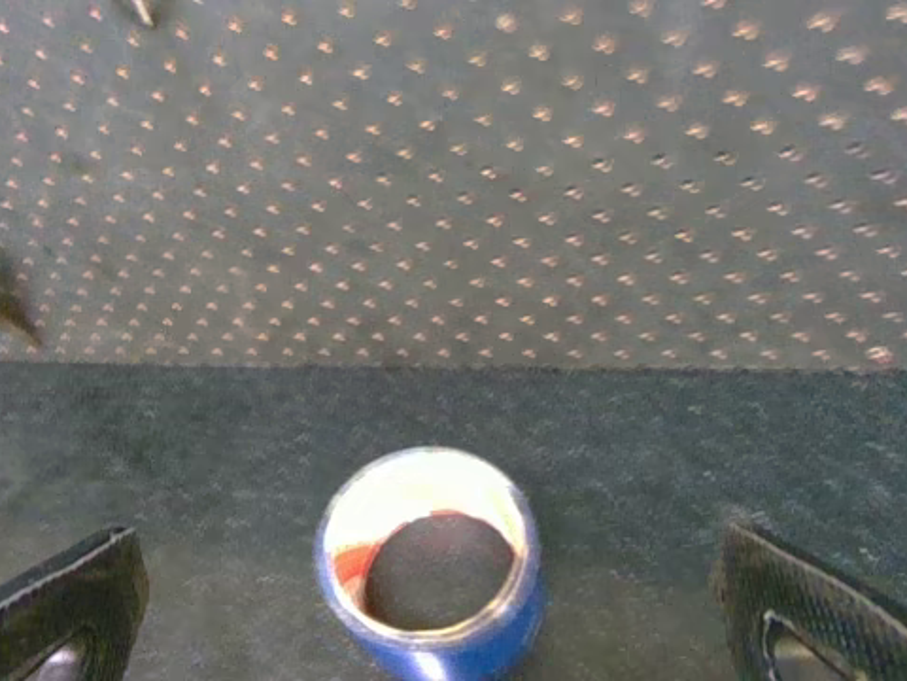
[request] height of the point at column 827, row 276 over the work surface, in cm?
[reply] ~6.3cm.
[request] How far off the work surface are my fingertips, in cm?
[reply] ~19.3cm.
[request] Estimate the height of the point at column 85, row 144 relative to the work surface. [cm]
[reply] ~15.8cm.
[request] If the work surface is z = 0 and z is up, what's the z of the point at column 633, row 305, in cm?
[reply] ~4.7cm.
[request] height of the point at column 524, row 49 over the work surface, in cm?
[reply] ~17.9cm.
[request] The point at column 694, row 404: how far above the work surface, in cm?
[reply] ~0.0cm.
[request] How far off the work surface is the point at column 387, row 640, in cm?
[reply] ~4.8cm.
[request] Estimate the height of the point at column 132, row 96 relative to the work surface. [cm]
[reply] ~17.9cm.
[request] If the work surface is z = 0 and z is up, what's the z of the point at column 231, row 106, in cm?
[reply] ~16.9cm.
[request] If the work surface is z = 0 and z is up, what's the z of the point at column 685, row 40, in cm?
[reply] ~17.6cm.
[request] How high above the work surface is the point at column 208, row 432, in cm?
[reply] ~0.0cm.
